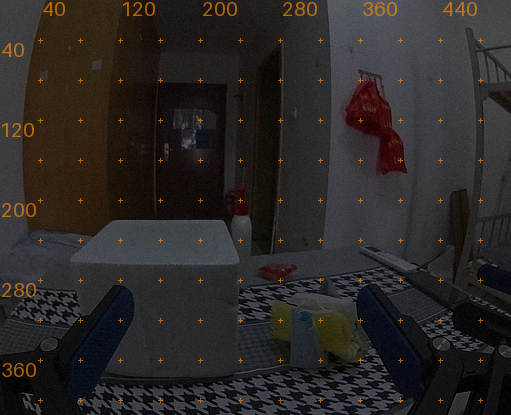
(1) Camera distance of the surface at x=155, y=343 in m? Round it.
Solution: Roughly 0.26 metres.
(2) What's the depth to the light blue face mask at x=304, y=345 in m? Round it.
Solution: Roughly 0.30 metres.
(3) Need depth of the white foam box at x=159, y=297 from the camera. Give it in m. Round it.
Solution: Roughly 0.25 metres.
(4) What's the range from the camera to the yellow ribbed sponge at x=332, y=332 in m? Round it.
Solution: Roughly 0.29 metres.
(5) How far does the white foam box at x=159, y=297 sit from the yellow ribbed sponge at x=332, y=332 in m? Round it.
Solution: Roughly 0.20 metres.
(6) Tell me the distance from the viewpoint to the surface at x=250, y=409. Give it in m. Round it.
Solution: Roughly 0.24 metres.
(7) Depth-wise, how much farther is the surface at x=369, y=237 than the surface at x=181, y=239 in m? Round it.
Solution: Roughly 1.33 metres.
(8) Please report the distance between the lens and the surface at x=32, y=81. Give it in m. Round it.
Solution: Roughly 1.05 metres.
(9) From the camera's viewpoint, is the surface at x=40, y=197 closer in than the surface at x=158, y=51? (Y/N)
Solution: Y.
